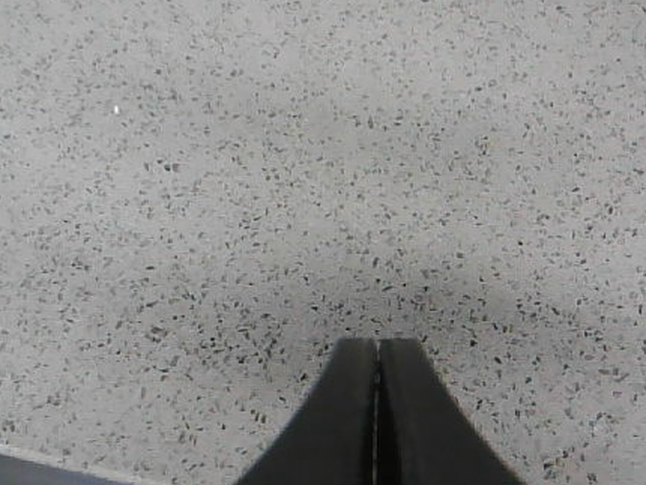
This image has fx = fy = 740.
[INFO] direct distance pixel [416, 356]–pixel [298, 305] (mm): 175
[INFO] depth reading for pixel [517, 271] (mm): 273
[INFO] distance from camera to pixel [579, 391] (mm): 255
[INFO] distance from pixel [262, 171] to pixel [152, 373] (mm): 88
[INFO] depth of pixel [152, 373] (mm): 277
[INFO] viewer distance to pixel [416, 356] (mm): 106
[INFO] lens-to-pixel [262, 171] distance (mm): 302
[INFO] pixel [211, 21] depth (mm): 333
